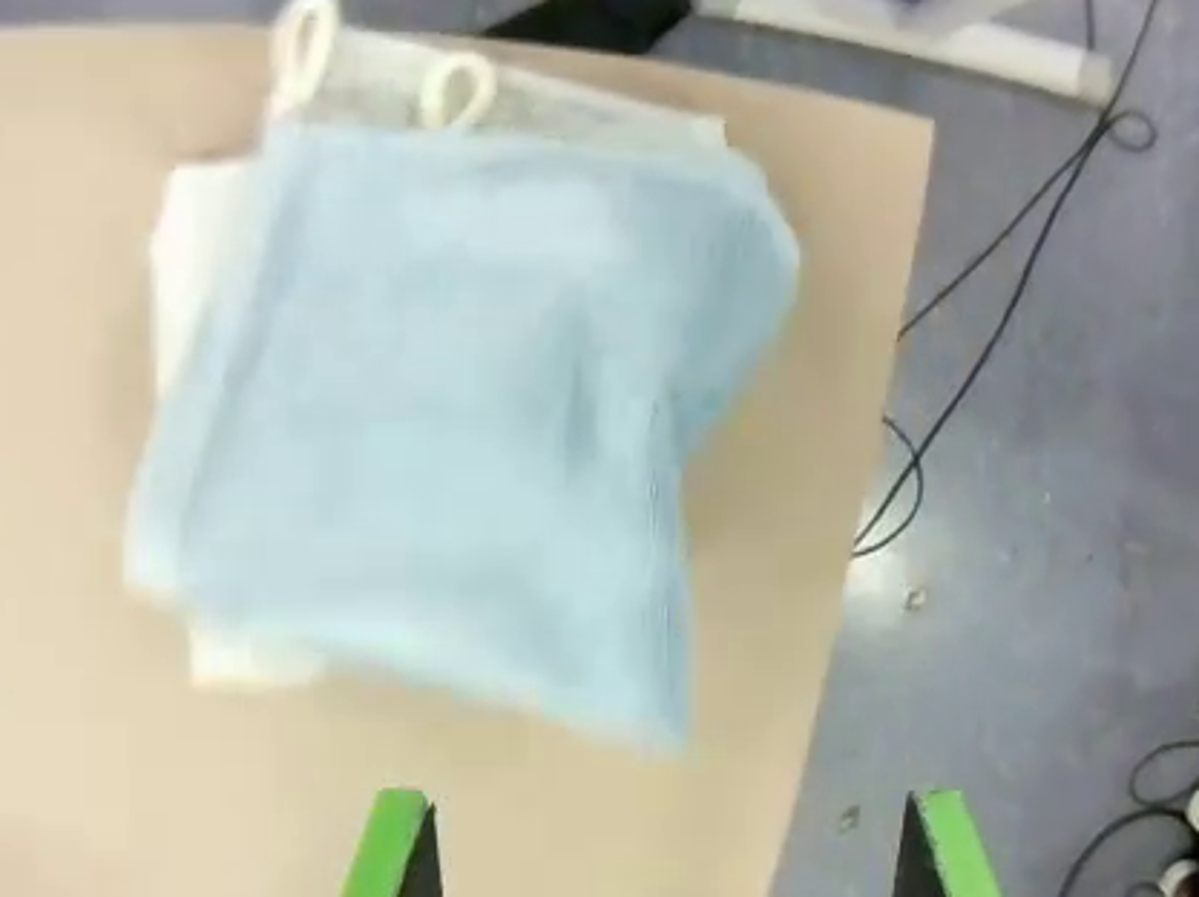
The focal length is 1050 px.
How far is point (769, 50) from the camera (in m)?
1.11
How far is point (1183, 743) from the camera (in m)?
1.43
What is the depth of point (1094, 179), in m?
1.17
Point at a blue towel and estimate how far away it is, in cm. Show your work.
Pixel: (472, 343)
Edge pixels: (395, 671), (525, 138)
Apparent size = sqrt((525 - 395)^2 + (671 - 138)^2) = 549 px
Real size: about 15.4 cm
Distance from the camera = focal length * real size / apparent size = 1050 * 15.4 / 549 = 29.5 cm
